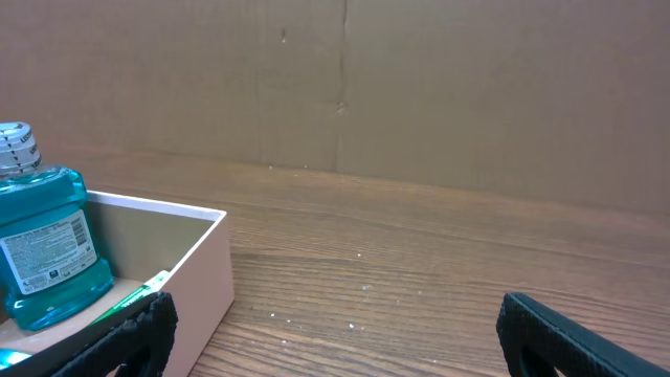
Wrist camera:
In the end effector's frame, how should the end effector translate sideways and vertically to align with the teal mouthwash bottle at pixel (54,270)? left 23.5 centimeters, down 11.1 centimeters
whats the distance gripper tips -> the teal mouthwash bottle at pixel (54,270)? 30.3 centimeters
